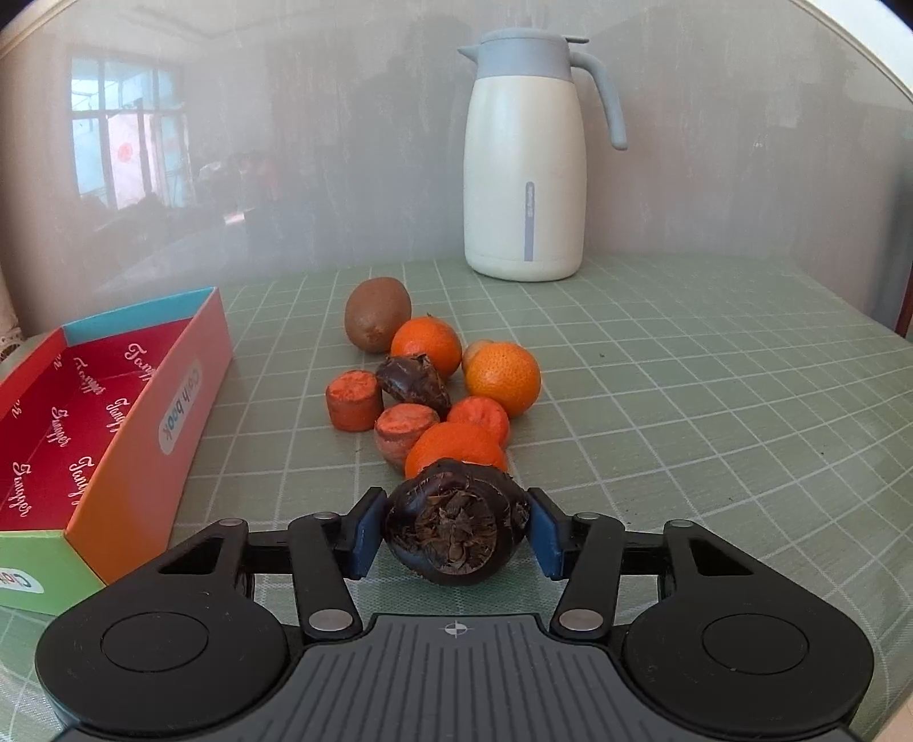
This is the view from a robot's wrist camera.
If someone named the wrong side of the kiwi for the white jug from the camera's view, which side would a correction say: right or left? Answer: right
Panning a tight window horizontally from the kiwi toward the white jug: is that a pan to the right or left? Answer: right
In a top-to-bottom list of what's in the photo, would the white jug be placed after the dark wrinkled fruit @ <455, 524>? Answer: no
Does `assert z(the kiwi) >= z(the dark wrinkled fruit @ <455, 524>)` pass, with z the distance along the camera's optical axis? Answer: yes
